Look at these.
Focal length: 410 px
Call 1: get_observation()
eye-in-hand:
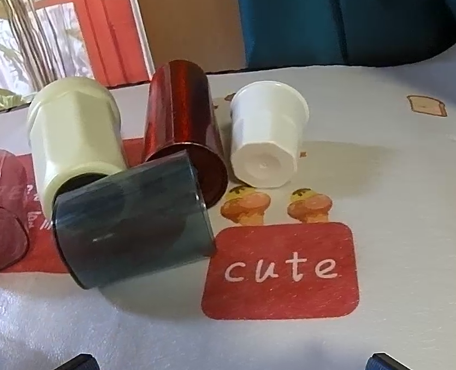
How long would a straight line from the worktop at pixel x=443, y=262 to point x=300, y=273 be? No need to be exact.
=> 9 cm
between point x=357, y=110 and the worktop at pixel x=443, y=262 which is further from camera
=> Point x=357, y=110
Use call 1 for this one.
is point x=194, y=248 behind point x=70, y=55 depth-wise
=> No
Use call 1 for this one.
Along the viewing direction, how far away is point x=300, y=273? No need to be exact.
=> 24 cm
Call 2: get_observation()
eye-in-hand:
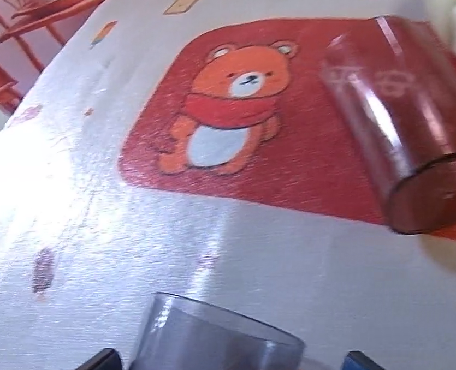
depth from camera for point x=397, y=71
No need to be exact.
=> 17 cm
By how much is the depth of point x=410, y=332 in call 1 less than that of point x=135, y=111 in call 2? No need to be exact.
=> 14 cm
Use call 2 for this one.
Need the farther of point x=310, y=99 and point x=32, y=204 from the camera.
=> Point x=32, y=204
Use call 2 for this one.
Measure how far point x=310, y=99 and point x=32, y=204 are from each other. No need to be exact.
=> 24 cm
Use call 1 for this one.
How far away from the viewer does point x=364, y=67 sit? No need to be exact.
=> 47 cm
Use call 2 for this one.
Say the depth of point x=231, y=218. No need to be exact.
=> 23 cm
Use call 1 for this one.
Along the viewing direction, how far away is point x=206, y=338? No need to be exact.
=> 21 cm
